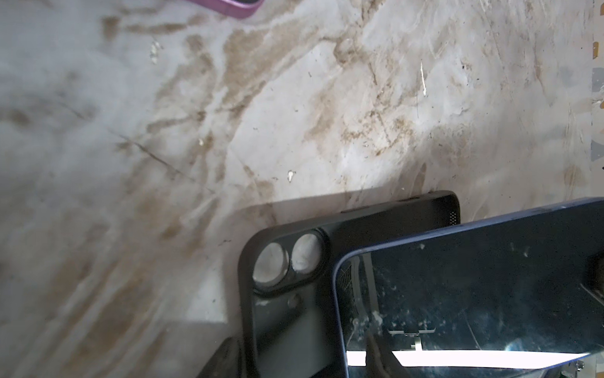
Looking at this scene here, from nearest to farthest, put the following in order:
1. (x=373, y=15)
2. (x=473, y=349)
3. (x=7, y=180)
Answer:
1. (x=7, y=180)
2. (x=473, y=349)
3. (x=373, y=15)

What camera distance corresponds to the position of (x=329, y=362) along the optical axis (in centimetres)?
11.6

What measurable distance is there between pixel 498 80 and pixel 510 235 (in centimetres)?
16.7

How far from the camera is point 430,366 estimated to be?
4.30 inches

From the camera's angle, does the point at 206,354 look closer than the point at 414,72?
Yes

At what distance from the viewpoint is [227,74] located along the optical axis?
0.10 metres

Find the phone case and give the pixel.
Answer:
[287, 323]

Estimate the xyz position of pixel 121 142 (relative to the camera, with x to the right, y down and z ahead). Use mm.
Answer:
(-53, -13, 78)

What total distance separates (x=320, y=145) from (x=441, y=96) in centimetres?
10.6

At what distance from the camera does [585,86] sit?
39.6 cm

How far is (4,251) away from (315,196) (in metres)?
0.10

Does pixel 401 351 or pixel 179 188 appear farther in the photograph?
pixel 401 351

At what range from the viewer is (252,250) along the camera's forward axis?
0.303 ft

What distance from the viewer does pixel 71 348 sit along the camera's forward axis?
0.229 feet

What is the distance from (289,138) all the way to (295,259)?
48 mm

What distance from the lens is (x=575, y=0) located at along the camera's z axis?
35.2 centimetres

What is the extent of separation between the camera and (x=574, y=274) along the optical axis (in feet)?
0.40

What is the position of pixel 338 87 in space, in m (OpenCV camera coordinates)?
(0.017, -0.044, 0.124)
